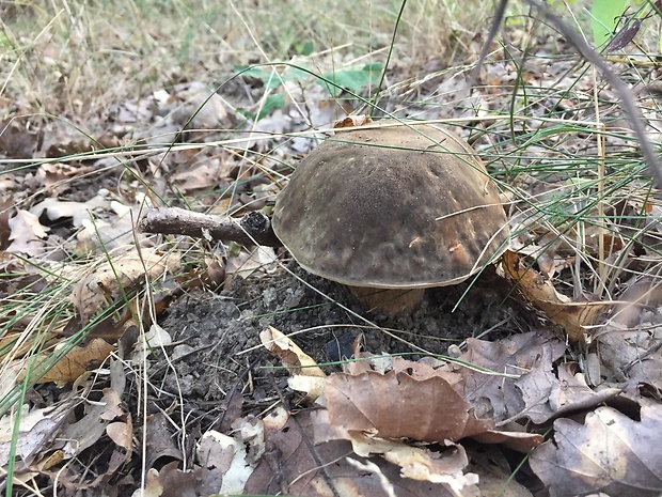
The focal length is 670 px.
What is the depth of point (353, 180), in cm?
29.5
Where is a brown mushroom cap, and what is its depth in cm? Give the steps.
Location: (391, 210)
Edge pixels: (276, 207), (504, 214)
Span in pixels = √((504 − 276)² + (214 − 207)²) = 228 px
Actual span ≈ 10.0 cm
Depth = focal length × actual span / span in pixels = 670 × 10.0 / 228 = 29.4 cm
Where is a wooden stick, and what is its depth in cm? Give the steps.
Location: (210, 226)
Edge pixels: (140, 219), (280, 241)
Span in pixels = √((280 − 140)² + (241 − 219)²) = 142 px
Actual span ≈ 7.0 cm
Depth = focal length × actual span / span in pixels = 670 × 7.0 / 142 = 33.0 cm
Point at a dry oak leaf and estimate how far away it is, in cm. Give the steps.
Location: (410, 409)
Edge pixels: (325, 390), (540, 437)
Span in pixels = √((540 − 325)² + (437 − 390)²) = 220 px
Actual span ≈ 8.3 cm
Depth = focal length × actual span / span in pixels = 670 × 8.3 / 220 = 25.3 cm
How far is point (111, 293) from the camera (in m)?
0.349
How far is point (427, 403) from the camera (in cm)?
24.9
